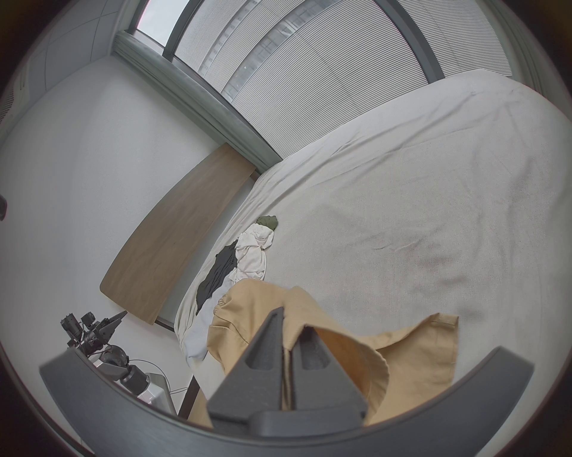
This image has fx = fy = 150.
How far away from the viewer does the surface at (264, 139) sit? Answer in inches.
50.6 in
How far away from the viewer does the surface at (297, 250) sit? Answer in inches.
15.9 in
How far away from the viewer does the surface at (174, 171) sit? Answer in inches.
39.0 in
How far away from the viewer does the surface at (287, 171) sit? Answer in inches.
36.6 in
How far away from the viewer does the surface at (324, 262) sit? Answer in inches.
12.5 in
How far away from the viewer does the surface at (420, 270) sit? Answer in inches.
6.8 in
